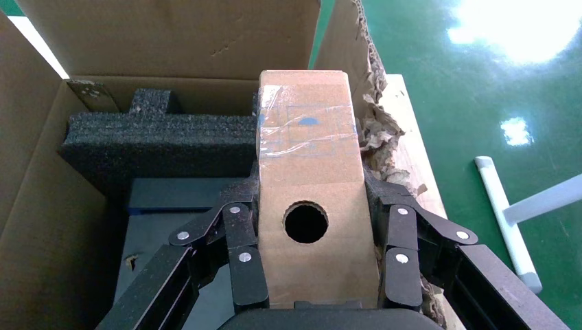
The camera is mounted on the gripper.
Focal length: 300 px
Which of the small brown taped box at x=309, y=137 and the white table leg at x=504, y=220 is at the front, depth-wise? The small brown taped box.
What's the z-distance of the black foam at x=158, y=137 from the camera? 0.327 m.
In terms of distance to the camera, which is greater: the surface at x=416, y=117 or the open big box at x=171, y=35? The surface at x=416, y=117.
